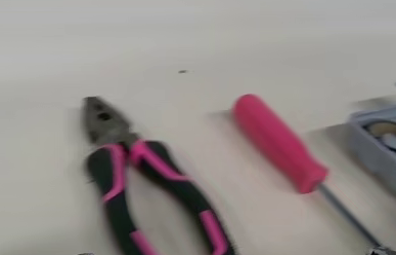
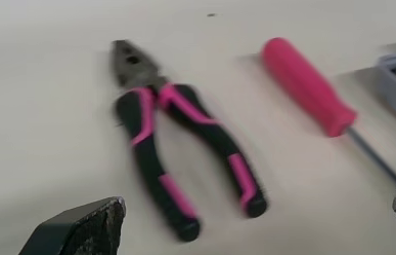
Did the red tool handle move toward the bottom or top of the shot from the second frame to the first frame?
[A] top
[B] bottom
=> [B]
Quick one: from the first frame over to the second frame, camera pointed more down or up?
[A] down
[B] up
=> [A]
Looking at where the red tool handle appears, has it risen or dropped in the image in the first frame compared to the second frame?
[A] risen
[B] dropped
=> [B]
